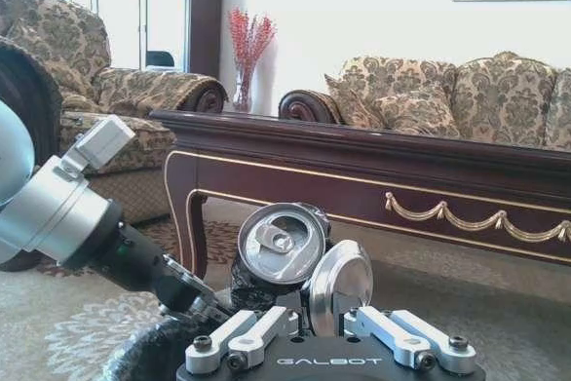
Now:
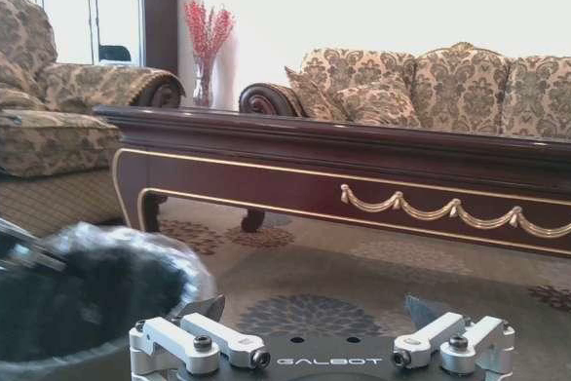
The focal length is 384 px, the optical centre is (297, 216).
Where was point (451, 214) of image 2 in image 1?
[497, 226]
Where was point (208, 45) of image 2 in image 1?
[249, 52]
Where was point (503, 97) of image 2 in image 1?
[548, 109]
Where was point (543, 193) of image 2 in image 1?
out of view
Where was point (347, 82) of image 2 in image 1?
[386, 90]
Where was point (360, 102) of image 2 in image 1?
[398, 111]
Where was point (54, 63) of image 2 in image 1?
[108, 69]
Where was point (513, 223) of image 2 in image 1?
[561, 238]
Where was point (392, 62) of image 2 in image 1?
[432, 71]
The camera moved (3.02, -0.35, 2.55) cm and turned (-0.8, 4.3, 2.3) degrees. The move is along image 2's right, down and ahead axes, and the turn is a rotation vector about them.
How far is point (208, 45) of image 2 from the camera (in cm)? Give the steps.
In image 1: (249, 52)
Lens distortion: small
With the camera's turn undone = (249, 52) rotated by (0.8, -4.3, -2.3) degrees = (212, 46)
Disparity in x = 212 - 208 = 4 px, too small to triangulate
Depth ~ 290.3 cm
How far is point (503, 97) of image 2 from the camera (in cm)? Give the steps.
In image 1: (548, 109)
Lens distortion: small
With the camera's turn undone = (548, 109) rotated by (0.8, -4.3, -2.3) degrees = (505, 99)
Disparity in x = 505 - 503 = 2 px, too small to triangulate
Depth ~ 224.3 cm
